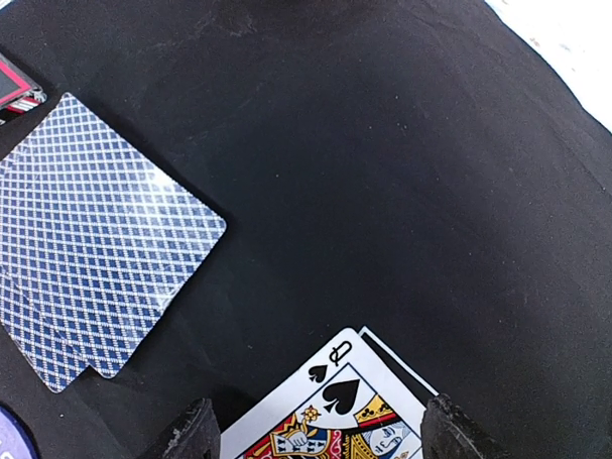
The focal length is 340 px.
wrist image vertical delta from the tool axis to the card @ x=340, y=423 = 1.1 cm down
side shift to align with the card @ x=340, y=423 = 0.6 cm right
